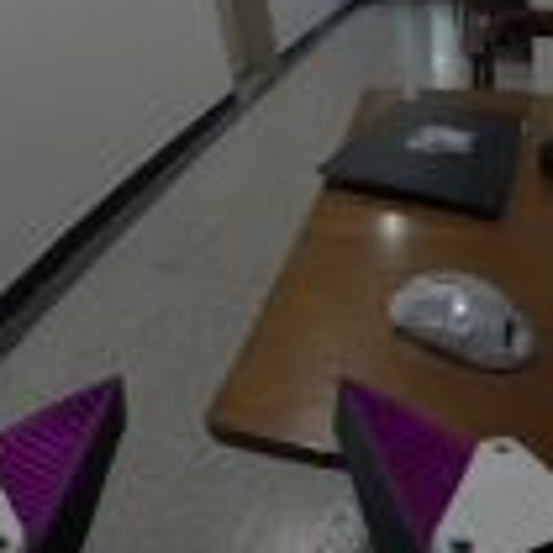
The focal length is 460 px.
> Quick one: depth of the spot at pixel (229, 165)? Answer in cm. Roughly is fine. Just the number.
245
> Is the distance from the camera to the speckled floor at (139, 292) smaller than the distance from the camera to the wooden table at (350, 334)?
nope
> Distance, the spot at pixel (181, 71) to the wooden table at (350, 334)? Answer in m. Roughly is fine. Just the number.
2.52
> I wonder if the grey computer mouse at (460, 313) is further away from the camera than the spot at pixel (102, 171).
nope
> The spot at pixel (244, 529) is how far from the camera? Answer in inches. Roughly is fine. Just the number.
38
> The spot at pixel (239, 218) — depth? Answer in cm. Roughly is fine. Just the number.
201
